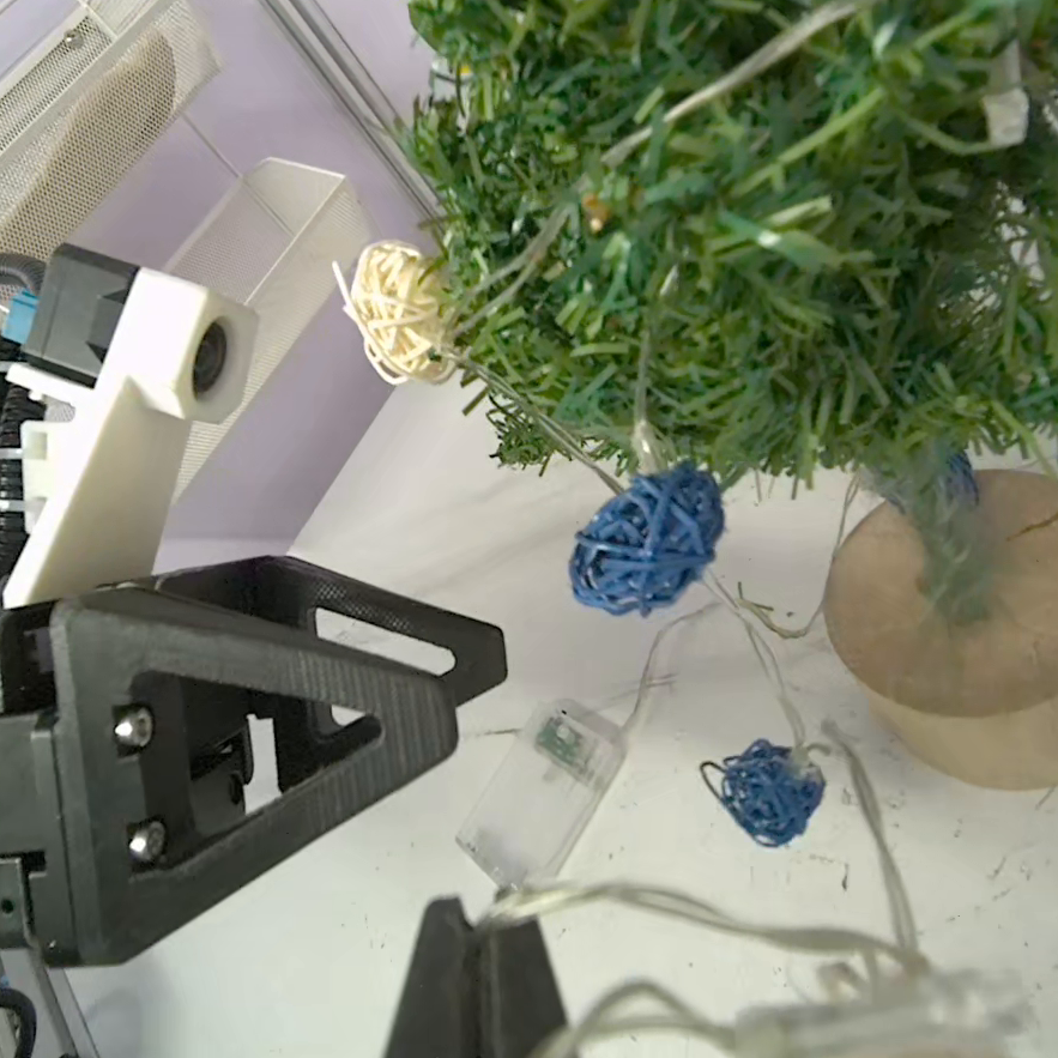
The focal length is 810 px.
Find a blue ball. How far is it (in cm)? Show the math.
Pixel: (648, 539)
Edge pixels: (587, 604), (714, 478)
Size in pixels = sqrt((714 - 587)**2 + (604 - 478)**2) = 179 px
True size ~ 3.6 cm
Distance from the camera = focal length * true size / size in pixels = 810 * 3.6 / 179 = 16.3 cm
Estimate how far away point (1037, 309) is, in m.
0.17
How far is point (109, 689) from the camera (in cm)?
17.3
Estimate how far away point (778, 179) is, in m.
0.13
